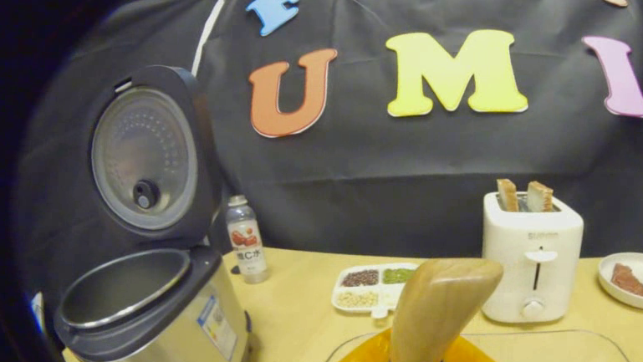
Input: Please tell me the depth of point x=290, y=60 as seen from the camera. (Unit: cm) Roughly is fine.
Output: Approx. 79 centimetres.
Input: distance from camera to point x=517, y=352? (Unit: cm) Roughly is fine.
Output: Approx. 18 centimetres.
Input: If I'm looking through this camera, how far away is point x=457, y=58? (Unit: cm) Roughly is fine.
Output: Approx. 59 centimetres.
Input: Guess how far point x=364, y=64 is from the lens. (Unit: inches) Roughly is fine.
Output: Approx. 27 inches.
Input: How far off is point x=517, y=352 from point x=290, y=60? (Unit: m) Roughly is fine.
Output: Approx. 0.96 metres.
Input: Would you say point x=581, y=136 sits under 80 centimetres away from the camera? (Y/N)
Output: Y.
